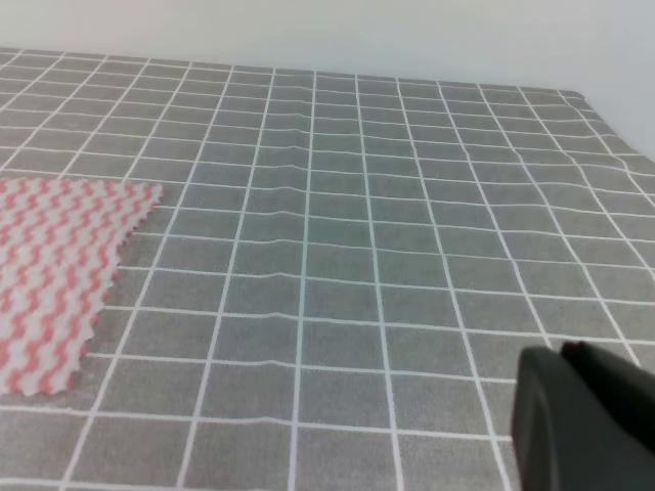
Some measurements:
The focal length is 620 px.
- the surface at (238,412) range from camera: 30.2 cm
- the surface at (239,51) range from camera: 71.9 cm
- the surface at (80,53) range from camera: 71.9 cm
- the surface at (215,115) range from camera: 60.5 cm
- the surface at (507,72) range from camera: 72.4 cm
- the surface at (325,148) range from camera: 56.0 cm
